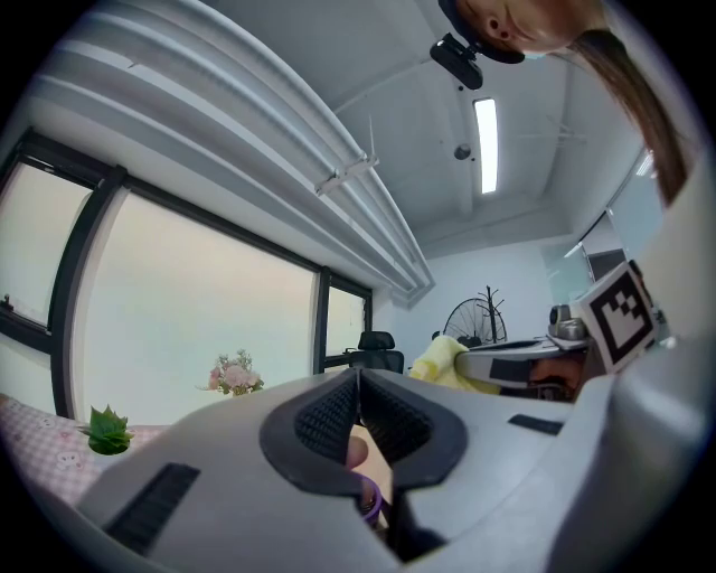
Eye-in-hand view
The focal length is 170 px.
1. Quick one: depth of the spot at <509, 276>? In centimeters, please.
218.2 centimeters
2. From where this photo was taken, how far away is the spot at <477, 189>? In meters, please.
2.315 meters
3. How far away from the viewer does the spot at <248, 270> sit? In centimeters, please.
106.6 centimeters
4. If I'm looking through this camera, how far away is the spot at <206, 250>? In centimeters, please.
82.6 centimeters
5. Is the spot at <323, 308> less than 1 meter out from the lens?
no
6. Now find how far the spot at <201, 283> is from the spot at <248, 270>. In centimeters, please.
33.1 centimeters
